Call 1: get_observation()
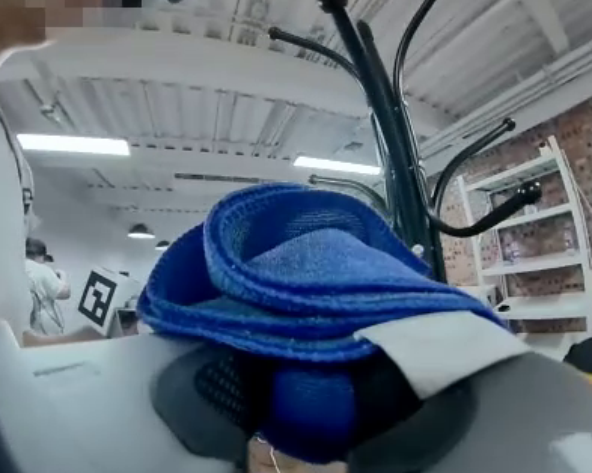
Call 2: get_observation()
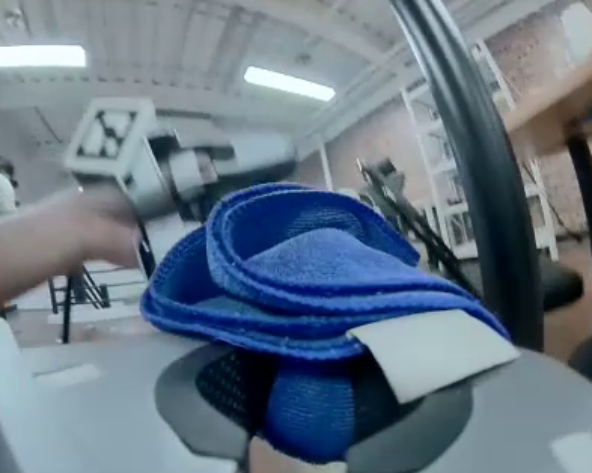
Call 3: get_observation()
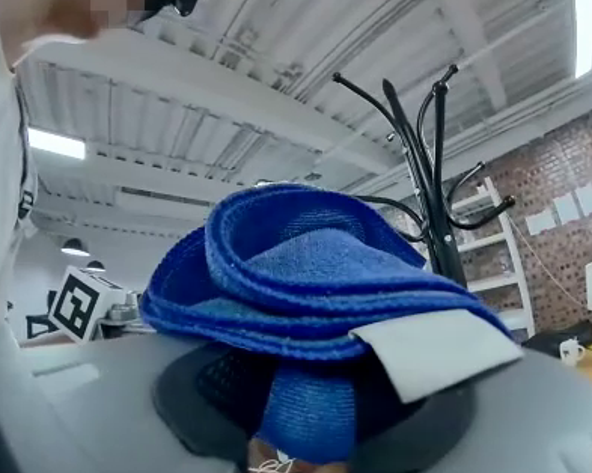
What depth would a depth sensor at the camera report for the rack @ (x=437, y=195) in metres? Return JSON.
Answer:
{"result_m": 0.34}
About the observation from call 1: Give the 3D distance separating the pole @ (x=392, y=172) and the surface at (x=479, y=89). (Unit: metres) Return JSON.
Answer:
{"result_m": 2.80}
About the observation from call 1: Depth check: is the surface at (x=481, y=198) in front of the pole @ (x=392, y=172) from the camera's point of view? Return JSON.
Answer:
{"result": false}
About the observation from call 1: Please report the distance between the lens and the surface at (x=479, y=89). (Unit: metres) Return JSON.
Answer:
{"result_m": 1.68}
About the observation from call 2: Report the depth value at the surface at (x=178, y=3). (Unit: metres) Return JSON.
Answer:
{"result_m": 1.36}
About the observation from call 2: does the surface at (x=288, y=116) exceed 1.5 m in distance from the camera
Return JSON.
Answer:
{"result": true}
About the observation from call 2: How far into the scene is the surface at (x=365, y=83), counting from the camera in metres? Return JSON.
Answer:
{"result_m": 2.58}
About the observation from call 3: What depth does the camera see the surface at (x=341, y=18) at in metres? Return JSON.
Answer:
{"result_m": 1.08}
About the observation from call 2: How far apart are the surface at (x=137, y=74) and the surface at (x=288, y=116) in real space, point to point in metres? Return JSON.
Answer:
{"result_m": 2.41}
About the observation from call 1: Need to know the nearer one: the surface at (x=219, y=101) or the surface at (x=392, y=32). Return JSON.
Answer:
{"result": "surface at (x=392, y=32)"}
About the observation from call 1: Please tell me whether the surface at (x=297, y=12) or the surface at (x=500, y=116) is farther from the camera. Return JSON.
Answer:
{"result": "surface at (x=500, y=116)"}
